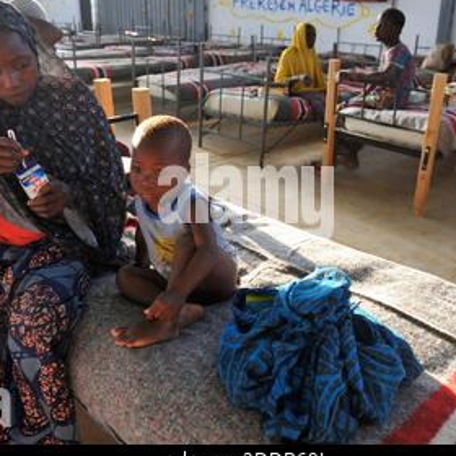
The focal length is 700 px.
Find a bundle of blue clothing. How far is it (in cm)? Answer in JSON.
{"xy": [311, 360], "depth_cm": 142.2}
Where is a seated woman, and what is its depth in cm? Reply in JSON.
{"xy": [15, 238], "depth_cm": 175.0}
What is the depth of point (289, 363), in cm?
141.8
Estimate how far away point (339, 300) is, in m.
1.47
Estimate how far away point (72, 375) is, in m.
1.63
